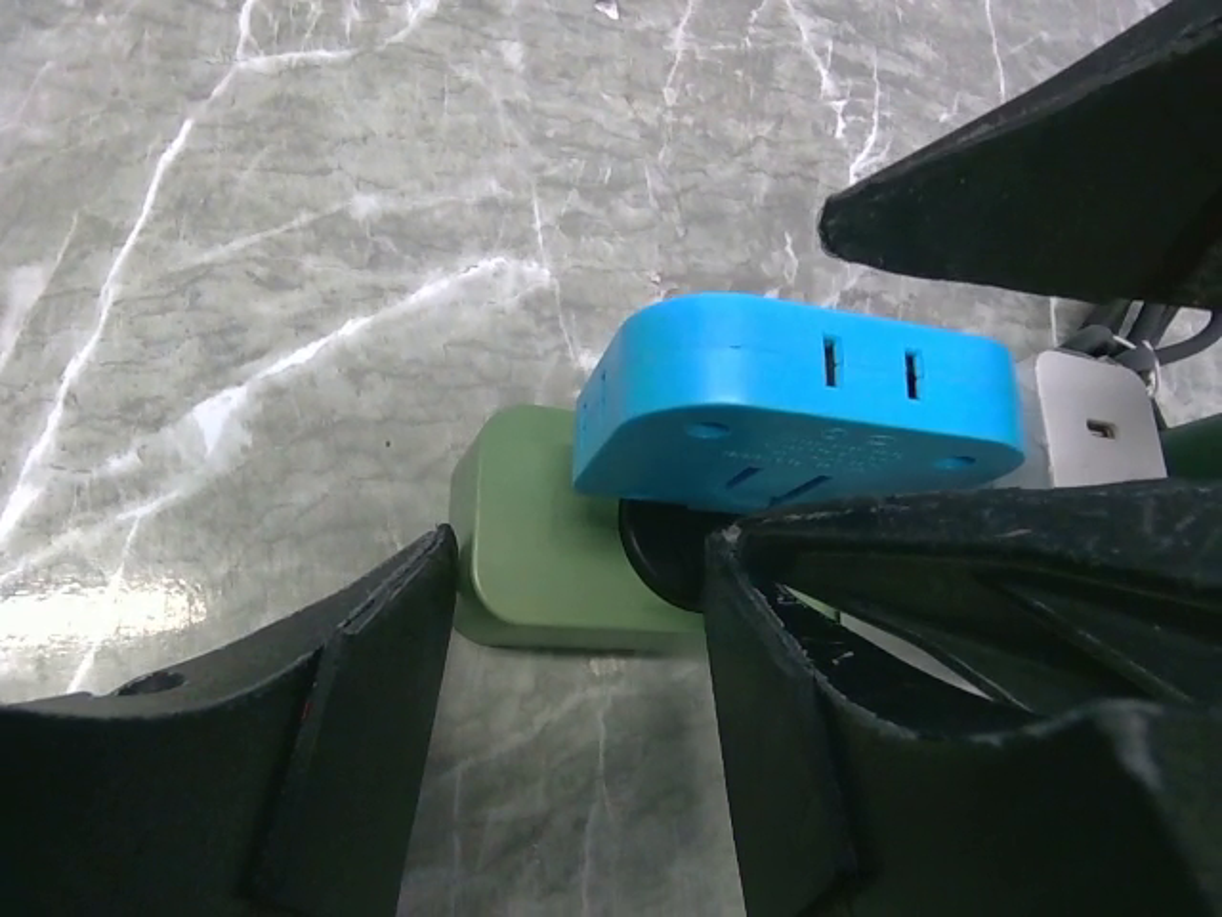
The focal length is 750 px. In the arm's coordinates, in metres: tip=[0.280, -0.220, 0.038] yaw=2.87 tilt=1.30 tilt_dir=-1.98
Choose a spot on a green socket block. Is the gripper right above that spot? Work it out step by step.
Green socket block: pixel (548, 581)
Going straight down, the gripper lands at: (578, 552)
Offset right in the picture ≈ -0.007 m
Offset up in the picture ≈ -0.007 m
Picture right, in the arm's axes = (cos(yaw), sin(yaw)) = (cos(2.87), sin(2.87)) = (-0.963, 0.268)
Picture up, in the arm's axes = (-sin(yaw), cos(yaw)) = (-0.268, -0.963)
Move = offset right × picture right + offset up × picture up = -0.007 × (-0.963, 0.268) + (-0.007) × (-0.268, -0.963) = (0.009, 0.005) m
New position = tip + move = (0.280, -0.220) + (0.009, 0.005) = (0.289, -0.215) m
Length of the move = √(0.009² + 0.005²) = 0.010 m
Lined up (within 0.02 m)? 0.010 < 0.02, so yes
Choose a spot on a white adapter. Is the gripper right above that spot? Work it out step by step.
White adapter: pixel (1089, 411)
Going straight down, the gripper lands at: (578, 552)
Offset right in the picture ≈ 0.062 m
Offset up in the picture ≈ 0.016 m
Picture right, in the arm's axes = (cos(yaw), sin(yaw)) = (cos(2.87), sin(2.87)) = (-0.963, 0.268)
Picture up, in the arm's axes = (-sin(yaw), cos(yaw)) = (-0.268, -0.963)
Move = offset right × picture right + offset up × picture up = 0.062 × (-0.963, 0.268) + 0.016 × (-0.268, -0.963) = (-0.064, 0.001) m
New position = tip + move = (0.280, -0.220) + (-0.064, 0.001) = (0.216, -0.219) m
Length of the move = √((-0.064)² + 0.001²) = 0.064 m
Lined up (within 0.02 m)? 0.064 ≥ 0.02, so no
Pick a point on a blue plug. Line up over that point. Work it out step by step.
Blue plug: pixel (732, 402)
Going straight down, the gripper lands at: (578, 552)
Offset right in the picture ≈ -0.007 m (as if seen from straight overhead; perspective puts the point's pixel right of the landing spot)
Offset up in the picture ≈ 0.004 m
Picture right, in the arm's axes = (cos(yaw), sin(yaw)) = (cos(2.87), sin(2.87)) = (-0.963, 0.268)
Picture up, in the arm's axes = (-sin(yaw), cos(yaw)) = (-0.268, -0.963)
Move = offset right × picture right + offset up × picture up = -0.007 × (-0.963, 0.268) + 0.004 × (-0.268, -0.963) = (0.006, -0.006) m
New position = tip + move = (0.280, -0.220) + (0.006, -0.006) = (0.286, -0.226) m
Length of the move = √(0.006² + (-0.006)²) = 0.008 m
Lined up before the move (within 0.02 m)? 0.008 < 0.02, so yes
